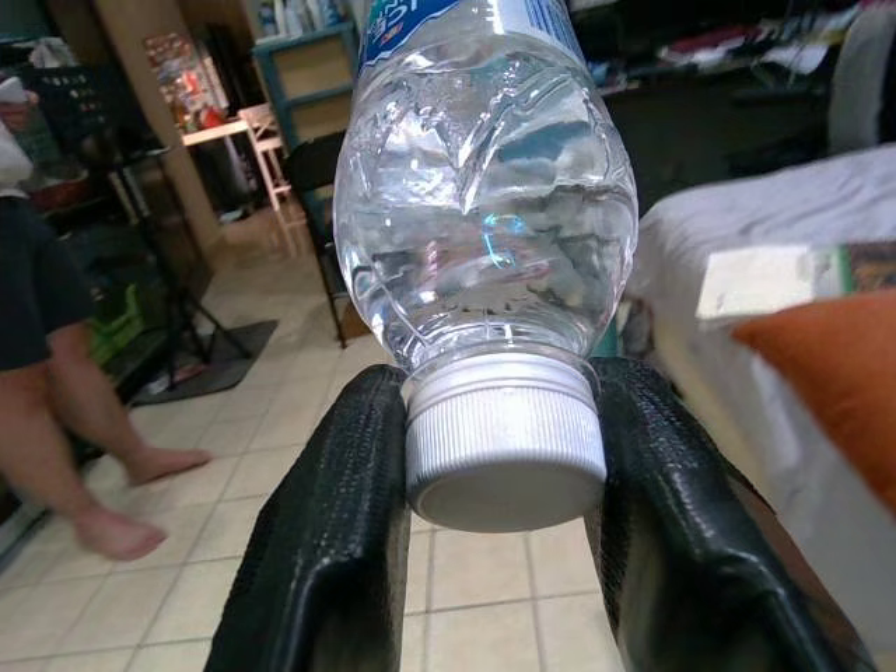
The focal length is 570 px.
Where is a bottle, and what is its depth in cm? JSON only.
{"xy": [486, 210], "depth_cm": 9.7}
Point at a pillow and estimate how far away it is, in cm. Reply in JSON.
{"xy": [832, 349], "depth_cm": 40.4}
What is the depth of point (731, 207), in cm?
99.7
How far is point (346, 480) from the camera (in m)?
0.07
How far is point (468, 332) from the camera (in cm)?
8.6
